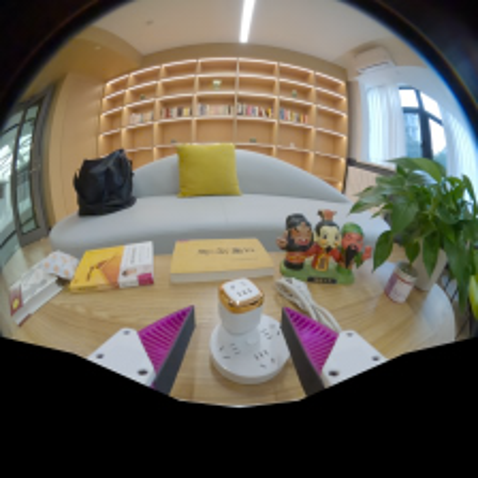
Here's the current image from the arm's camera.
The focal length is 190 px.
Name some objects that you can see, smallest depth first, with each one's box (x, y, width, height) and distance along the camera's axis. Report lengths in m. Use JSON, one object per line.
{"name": "white power cable", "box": [275, 277, 66, 56], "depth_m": 0.281}
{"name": "colorful figurine set", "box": [277, 209, 94, 75], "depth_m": 0.351}
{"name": "black leather bag", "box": [73, 149, 64, 67], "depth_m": 0.728}
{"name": "yellow pillow", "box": [177, 143, 64, 53], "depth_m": 1.096}
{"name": "light gray sofa", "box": [49, 149, 339, 109], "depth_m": 1.256}
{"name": "wooden bookshelf", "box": [98, 58, 250, 132], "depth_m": 2.193}

